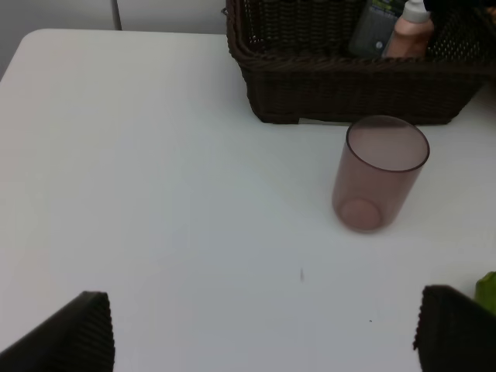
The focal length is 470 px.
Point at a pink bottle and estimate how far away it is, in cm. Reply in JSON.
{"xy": [414, 27], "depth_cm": 49.1}
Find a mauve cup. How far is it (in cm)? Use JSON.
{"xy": [386, 151], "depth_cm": 42.3}
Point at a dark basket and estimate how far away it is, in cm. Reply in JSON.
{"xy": [288, 44], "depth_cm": 63.3}
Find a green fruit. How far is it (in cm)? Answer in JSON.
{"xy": [483, 294], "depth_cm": 38.8}
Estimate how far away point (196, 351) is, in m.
0.365
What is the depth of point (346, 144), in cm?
39.5
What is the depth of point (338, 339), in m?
0.377
